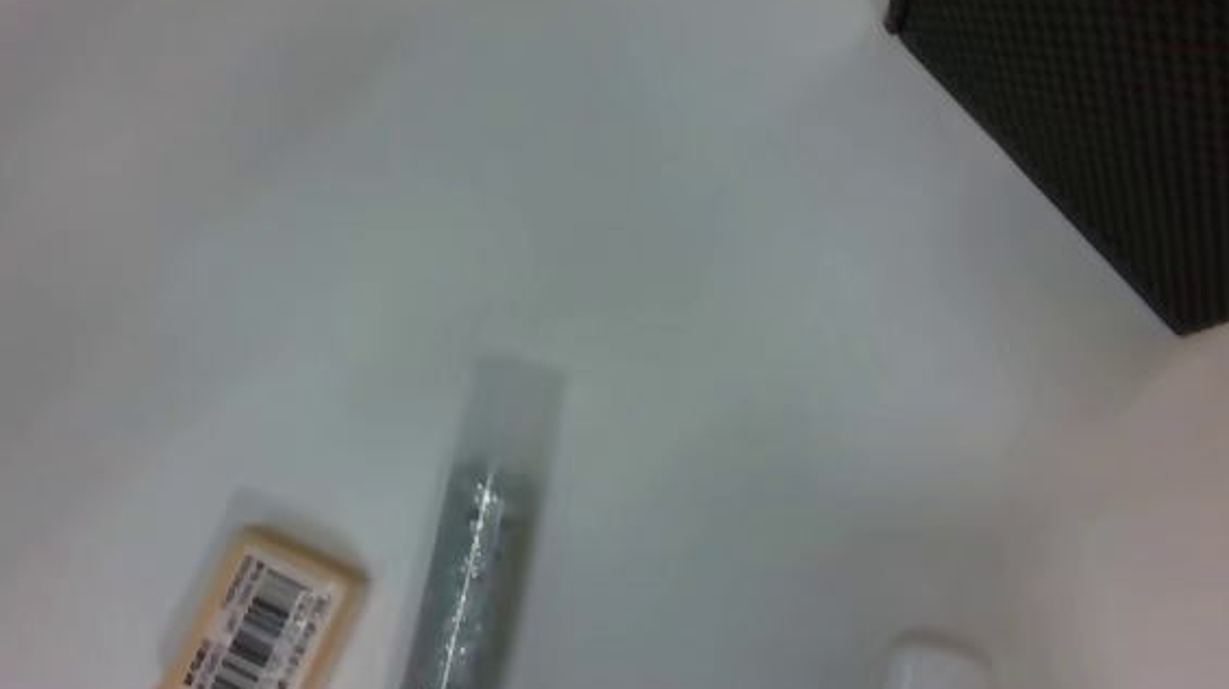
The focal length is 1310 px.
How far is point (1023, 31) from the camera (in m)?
0.181
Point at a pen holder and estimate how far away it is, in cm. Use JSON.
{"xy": [1119, 44], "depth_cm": 16.3}
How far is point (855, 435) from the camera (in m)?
0.216
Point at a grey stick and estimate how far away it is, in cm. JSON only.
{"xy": [457, 674], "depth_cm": 20.9}
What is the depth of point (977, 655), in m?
0.210
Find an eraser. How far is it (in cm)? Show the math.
Pixel: (259, 635)
Endpoints: (195, 612), (327, 675)
Apparent span = sqrt((327 - 195)^2 + (675 - 612)^2) = 146 px
Real span ≈ 2.4 cm
Depth = focal length * real span / apparent span = 1310 * 2.4 / 146 = 21.5 cm
